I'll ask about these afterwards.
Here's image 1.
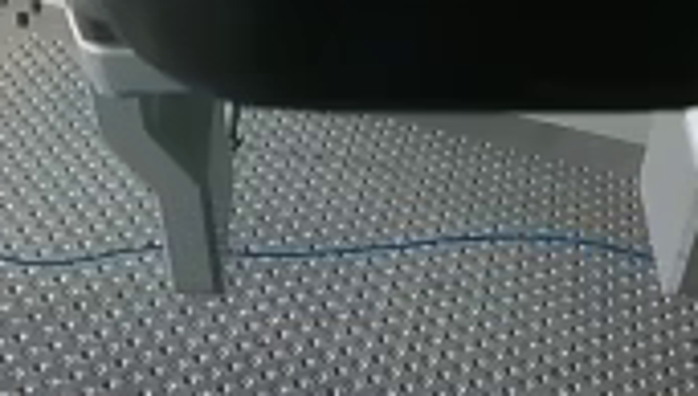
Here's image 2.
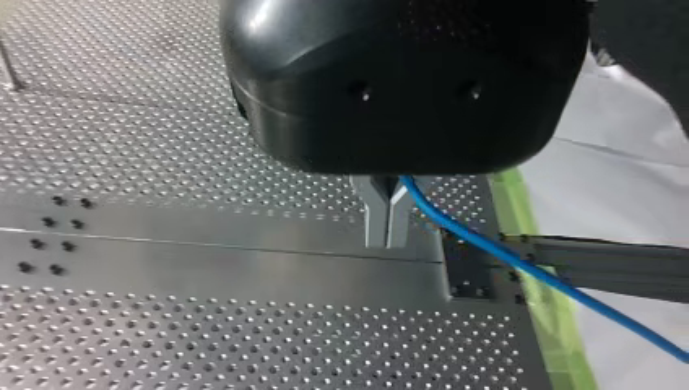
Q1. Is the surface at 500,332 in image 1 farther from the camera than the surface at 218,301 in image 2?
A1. Yep

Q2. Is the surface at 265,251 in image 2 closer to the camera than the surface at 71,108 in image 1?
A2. Yep

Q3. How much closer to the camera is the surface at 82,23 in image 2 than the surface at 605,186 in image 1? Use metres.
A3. 0.187

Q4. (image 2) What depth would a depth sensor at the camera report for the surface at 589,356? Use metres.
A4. 0.535

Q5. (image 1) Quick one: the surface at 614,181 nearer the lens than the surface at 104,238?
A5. Nope

